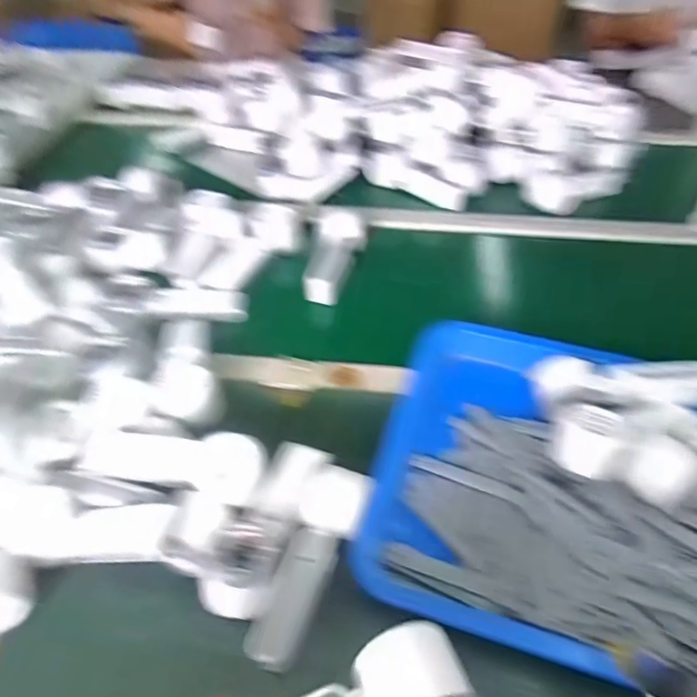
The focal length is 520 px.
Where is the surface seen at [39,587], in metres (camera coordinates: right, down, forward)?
(-0.264, 0.204, 0.445)

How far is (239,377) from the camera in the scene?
1.951ft

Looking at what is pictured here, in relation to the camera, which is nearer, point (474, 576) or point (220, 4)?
point (474, 576)

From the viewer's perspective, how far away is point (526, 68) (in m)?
0.968

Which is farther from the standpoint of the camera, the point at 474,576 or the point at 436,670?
the point at 474,576

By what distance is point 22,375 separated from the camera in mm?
525

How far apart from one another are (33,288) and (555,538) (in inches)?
25.86

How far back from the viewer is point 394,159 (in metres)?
0.918

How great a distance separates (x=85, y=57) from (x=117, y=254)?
876mm

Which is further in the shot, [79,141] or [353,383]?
[79,141]

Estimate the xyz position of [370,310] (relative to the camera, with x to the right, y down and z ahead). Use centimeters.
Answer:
(4.4, -7.6, 104.0)

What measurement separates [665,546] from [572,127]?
29.46 inches

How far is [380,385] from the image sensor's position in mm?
585

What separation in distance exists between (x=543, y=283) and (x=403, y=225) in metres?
1.202

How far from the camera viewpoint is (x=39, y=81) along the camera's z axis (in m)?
1.170

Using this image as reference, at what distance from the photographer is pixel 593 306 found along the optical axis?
1718mm

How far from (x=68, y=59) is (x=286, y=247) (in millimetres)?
965

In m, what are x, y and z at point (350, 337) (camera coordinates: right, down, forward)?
(0.003, -0.021, 1.026)

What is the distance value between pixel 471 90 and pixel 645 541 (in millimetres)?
762

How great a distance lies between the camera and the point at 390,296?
106.3 centimetres

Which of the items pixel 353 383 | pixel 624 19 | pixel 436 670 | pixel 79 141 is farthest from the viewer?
pixel 624 19

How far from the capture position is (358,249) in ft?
2.493

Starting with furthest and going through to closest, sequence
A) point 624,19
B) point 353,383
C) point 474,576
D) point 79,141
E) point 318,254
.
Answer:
point 624,19, point 79,141, point 318,254, point 353,383, point 474,576
